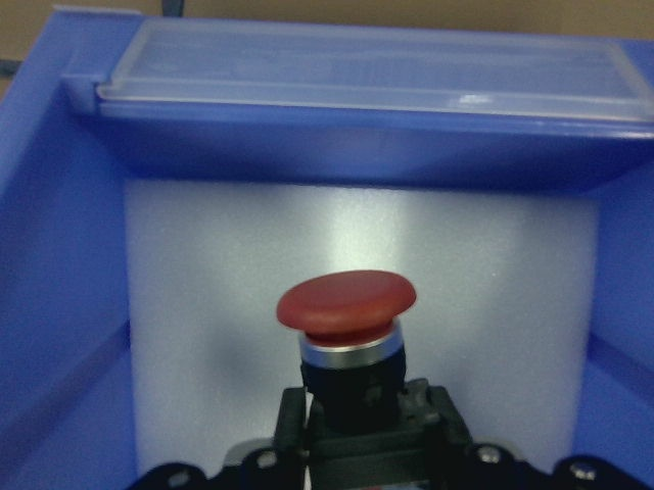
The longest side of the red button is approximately 1.7 in.
